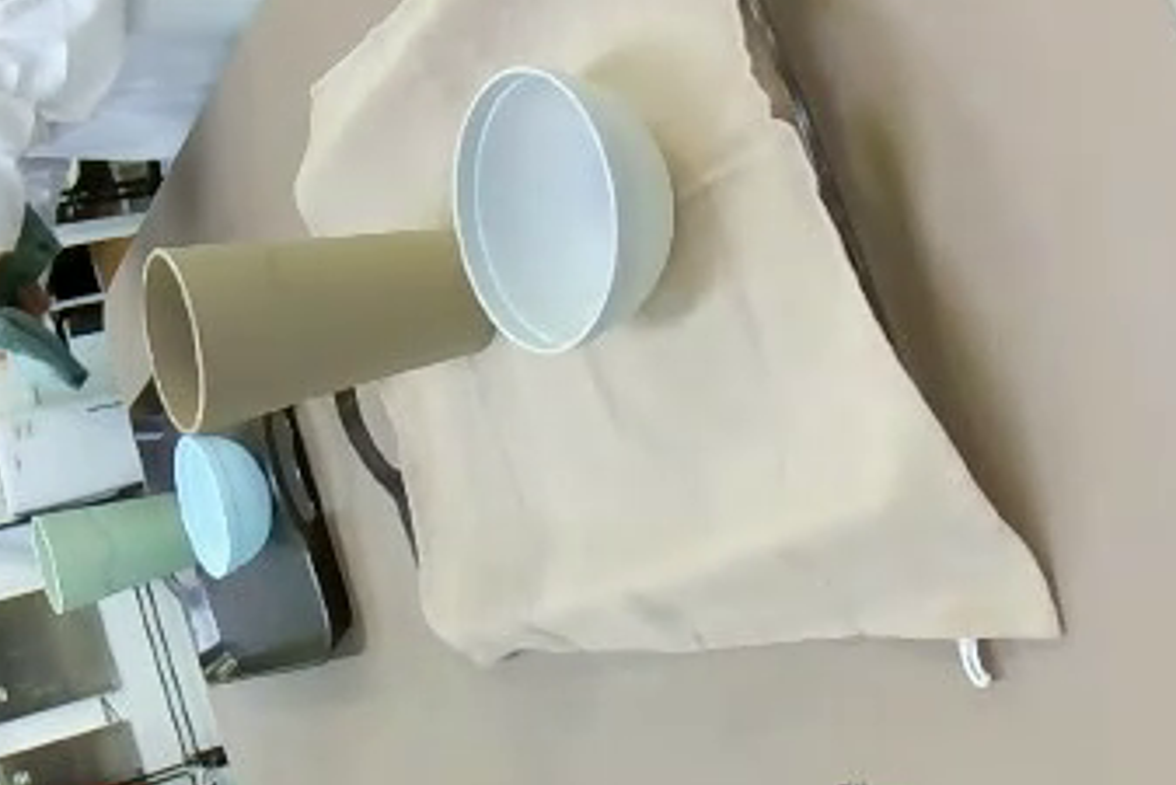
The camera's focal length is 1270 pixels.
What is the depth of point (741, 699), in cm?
54.7
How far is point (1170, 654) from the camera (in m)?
0.355
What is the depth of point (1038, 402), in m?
0.381
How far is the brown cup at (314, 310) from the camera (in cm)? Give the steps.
Real size ≈ 6.9 cm
Endpoints: (305, 243), (326, 392)
Size in pixels = sqrt((326 - 305)^2 + (392 - 243)^2) = 150 px
Distance = focal length * real size / size in pixels = 1270 * 6.9 / 150 = 58.4 cm
